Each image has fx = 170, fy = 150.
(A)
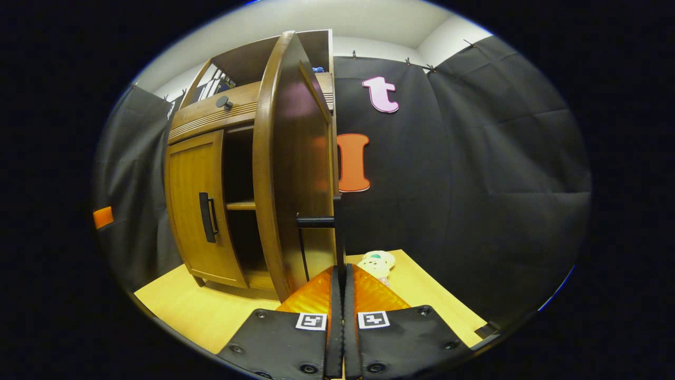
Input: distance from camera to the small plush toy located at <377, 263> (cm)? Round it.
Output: 64 cm
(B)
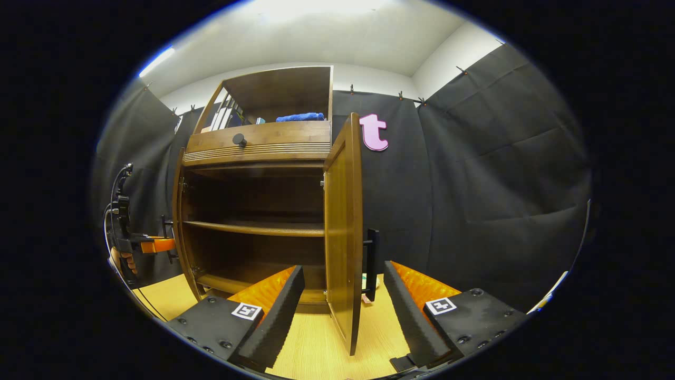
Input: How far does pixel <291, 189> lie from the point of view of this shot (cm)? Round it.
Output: 85 cm
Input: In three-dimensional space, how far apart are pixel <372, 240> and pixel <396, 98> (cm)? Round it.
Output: 142 cm
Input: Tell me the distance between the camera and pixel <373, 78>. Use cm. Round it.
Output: 190 cm
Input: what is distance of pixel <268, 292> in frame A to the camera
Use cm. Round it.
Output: 54 cm
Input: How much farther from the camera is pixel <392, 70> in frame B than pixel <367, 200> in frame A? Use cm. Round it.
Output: 110 cm
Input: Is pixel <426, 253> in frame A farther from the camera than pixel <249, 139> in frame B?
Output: Yes
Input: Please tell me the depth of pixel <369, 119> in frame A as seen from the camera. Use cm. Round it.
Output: 86 cm
